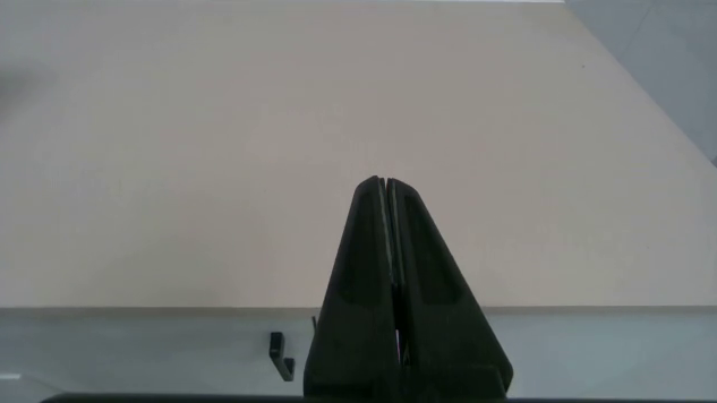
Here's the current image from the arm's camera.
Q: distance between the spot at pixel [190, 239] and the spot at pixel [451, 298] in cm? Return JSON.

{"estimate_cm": 27.6}

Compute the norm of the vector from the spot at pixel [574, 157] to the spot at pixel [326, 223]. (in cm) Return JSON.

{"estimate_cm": 25.2}

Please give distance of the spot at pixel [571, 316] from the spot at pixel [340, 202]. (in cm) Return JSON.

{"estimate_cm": 20.6}

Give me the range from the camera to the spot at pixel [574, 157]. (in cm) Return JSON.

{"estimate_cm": 36.3}

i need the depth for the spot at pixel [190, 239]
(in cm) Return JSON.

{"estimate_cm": 30.2}

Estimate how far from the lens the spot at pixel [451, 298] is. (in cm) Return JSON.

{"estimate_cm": 7.5}

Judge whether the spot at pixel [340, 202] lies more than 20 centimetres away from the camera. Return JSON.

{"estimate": true}

